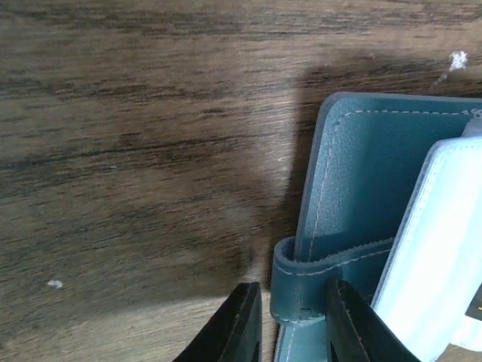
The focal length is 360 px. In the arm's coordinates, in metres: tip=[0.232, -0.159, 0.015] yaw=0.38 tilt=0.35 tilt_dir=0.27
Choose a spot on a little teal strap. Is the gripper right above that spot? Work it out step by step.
Little teal strap: at (298, 283)
Going straight down, the gripper lands at: (294, 302)
Offset right in the image ≈ 0.001 m
Offset up in the image ≈ 0.008 m
Image right, in the arm's axes = (cos(yaw), sin(yaw)) = (cos(0.38), sin(0.38)) = (0.929, 0.371)
Image up, in the arm's axes = (-sin(yaw), cos(yaw)) = (-0.371, 0.929)
Move = offset right × image right + offset up × image up = 0.001 × (0.929, 0.371) + 0.008 × (-0.371, 0.929) = (-0.002, 0.008) m
New position = tip + move = (0.232, -0.159) + (-0.002, 0.008) = (0.230, -0.151) m
Length of the move = √((-0.002)² + 0.008²) = 0.008 m
Lined up (within 0.02 m)? 0.008 < 0.02, so yes
